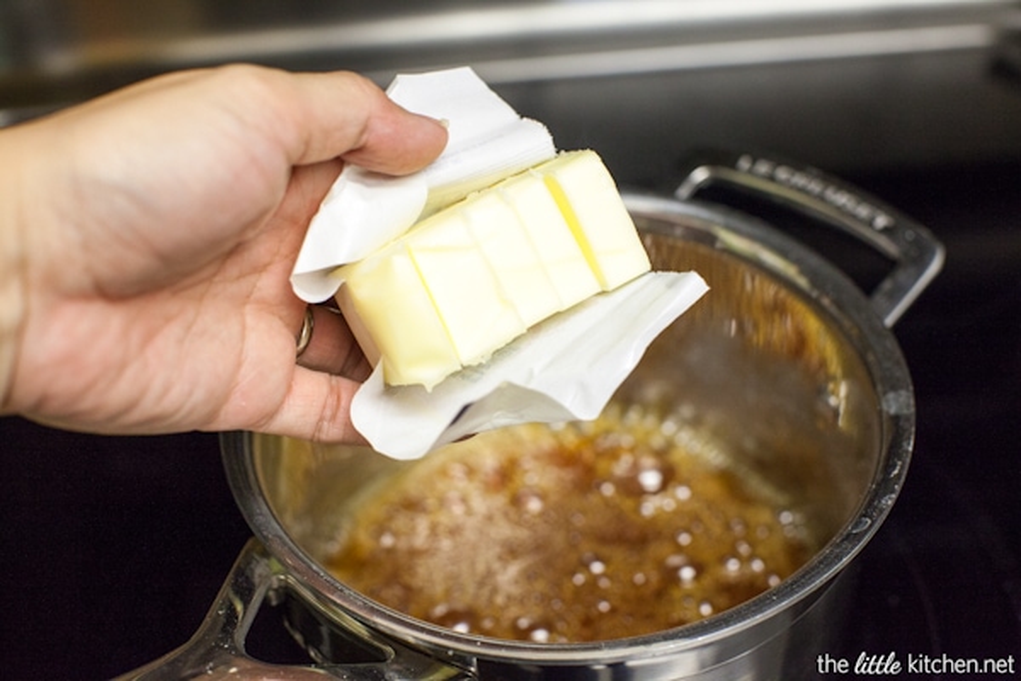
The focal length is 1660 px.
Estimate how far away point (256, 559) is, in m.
0.455
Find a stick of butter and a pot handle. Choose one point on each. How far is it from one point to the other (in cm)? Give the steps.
Stick of butter: at (490, 268), depth ≈ 45.5 cm
Pot handle: at (834, 213), depth ≈ 57.2 cm
Offset across the image ≈ 12.0 cm
Depth offset = 57.2 - 45.5 = 11.7 cm
Distance = √(offset across the image² + depth offset²) = √(12.0² + 11.7²) = 16.8 cm
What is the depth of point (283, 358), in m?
0.470
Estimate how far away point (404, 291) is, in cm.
44.4
